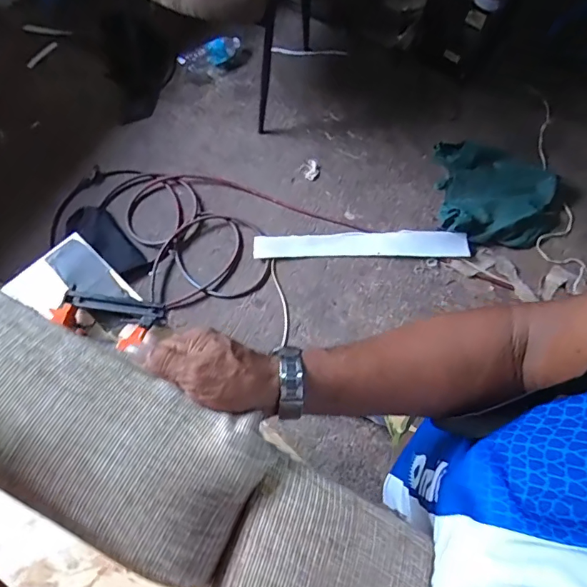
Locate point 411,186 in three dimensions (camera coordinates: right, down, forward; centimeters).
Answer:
(40.0, -36.1, 151.9)

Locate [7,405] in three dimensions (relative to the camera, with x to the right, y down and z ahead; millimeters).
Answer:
(-212, 84, 334)

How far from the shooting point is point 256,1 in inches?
49.23

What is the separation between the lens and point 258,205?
148.9 centimetres

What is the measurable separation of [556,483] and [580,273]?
136.7cm

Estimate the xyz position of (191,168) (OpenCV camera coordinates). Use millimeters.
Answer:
(-343, -421, 1516)

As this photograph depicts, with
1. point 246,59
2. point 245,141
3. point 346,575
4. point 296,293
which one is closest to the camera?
point 346,575

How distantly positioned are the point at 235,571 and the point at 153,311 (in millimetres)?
593

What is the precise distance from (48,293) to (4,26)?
1389 millimetres

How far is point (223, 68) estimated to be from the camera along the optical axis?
1.69 m

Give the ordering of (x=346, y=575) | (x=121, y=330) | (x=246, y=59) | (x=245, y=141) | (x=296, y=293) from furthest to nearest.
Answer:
(x=246, y=59) → (x=245, y=141) → (x=296, y=293) → (x=121, y=330) → (x=346, y=575)

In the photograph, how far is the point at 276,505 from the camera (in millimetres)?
339

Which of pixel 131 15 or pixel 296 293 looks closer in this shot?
pixel 296 293

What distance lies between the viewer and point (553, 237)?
57.28 inches

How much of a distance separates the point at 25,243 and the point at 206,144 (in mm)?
682

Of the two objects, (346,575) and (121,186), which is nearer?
(346,575)

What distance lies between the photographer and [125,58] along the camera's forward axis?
5.405 ft

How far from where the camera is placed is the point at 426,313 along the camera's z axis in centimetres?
140.7

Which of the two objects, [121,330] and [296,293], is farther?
[296,293]

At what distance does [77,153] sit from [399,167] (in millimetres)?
1106

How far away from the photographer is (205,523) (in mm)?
328

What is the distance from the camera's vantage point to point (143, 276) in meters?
1.39

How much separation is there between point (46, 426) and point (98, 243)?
4.038 feet
